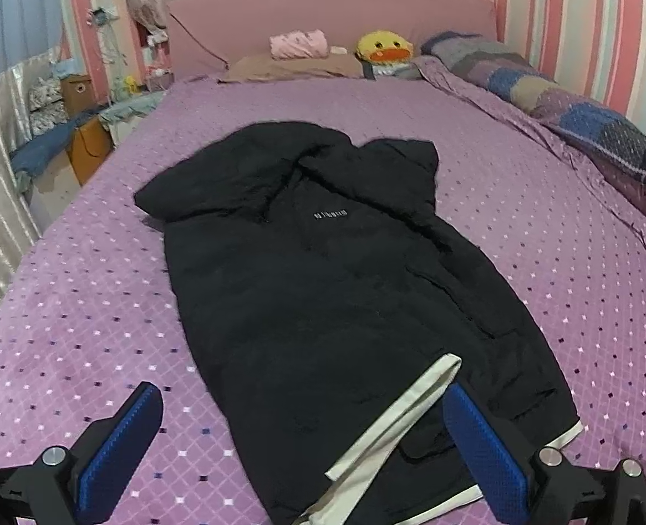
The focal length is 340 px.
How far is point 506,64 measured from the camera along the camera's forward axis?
3.247 ft

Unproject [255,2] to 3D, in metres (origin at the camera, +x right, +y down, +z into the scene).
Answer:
(-0.314, -1.367, 1.369)

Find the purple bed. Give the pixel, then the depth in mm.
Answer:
[79, 324], 352 mm

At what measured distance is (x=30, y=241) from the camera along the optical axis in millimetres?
1284

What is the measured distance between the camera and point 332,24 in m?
1.468

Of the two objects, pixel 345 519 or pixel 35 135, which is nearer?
pixel 345 519

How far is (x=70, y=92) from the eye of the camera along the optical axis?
1490 mm

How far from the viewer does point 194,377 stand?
0.313 m

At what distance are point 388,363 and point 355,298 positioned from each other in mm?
84

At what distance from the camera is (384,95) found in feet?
3.224

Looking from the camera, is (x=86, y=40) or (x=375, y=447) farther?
(x=86, y=40)

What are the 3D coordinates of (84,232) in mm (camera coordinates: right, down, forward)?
(-425, -63, 504)

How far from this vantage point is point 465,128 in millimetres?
773

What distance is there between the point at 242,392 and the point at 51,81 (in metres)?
2.218

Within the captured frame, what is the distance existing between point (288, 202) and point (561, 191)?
21.67 inches

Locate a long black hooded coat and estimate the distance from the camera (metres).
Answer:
[312, 291], 0.336 metres

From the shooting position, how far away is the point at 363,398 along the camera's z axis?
23.9cm

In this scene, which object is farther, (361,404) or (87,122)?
(87,122)

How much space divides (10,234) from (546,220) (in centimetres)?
201.6
